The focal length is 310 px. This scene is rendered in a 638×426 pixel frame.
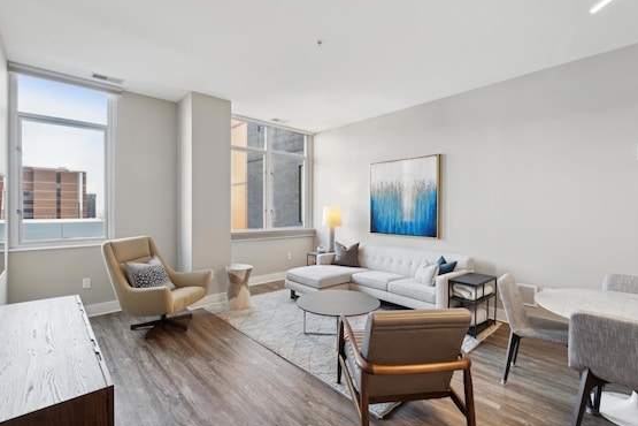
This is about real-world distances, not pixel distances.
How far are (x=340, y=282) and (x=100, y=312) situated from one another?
3056 millimetres

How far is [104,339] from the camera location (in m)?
3.17

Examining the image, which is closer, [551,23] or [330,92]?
[551,23]

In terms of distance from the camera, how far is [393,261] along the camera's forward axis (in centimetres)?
453

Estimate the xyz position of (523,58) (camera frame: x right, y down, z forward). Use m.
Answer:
(2.06, -1.56, 3.14)

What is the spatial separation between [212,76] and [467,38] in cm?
271

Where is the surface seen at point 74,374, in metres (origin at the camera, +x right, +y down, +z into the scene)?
(-1.17, 0.77, 1.50)

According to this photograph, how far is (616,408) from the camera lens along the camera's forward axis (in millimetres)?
2016

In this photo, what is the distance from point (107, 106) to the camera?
4048 mm

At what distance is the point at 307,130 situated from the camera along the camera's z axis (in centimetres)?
608

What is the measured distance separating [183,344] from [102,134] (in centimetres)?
289

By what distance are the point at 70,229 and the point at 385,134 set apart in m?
4.49

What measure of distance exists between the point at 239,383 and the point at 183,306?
124 centimetres

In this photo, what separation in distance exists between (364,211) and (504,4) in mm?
3415

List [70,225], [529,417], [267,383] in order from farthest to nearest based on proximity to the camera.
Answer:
[70,225] > [267,383] > [529,417]

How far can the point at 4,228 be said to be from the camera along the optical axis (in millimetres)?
2103

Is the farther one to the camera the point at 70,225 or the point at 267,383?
the point at 70,225

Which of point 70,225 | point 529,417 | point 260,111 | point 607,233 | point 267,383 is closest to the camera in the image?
point 529,417

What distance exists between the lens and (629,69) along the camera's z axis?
2.90m

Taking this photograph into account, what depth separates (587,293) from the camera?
240 cm

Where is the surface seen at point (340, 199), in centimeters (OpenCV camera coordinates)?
(40, -24, 572)

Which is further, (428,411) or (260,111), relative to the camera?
(260,111)

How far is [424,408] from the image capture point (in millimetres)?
2113
